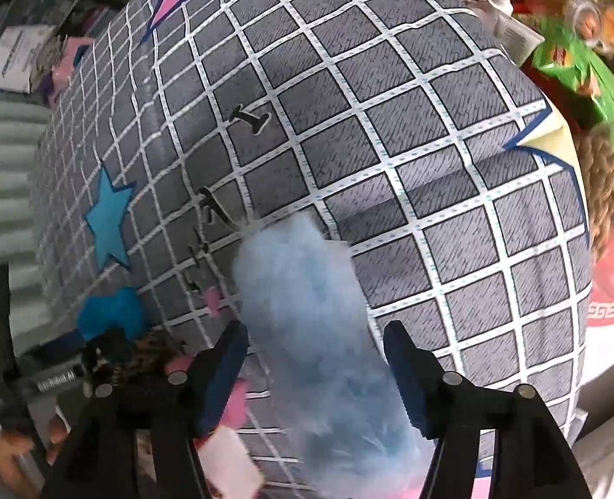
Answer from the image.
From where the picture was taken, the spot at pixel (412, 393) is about 7.4 cm away.
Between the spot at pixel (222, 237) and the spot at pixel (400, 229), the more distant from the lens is the spot at pixel (222, 237).
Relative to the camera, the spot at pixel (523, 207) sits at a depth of 10.9 cm.
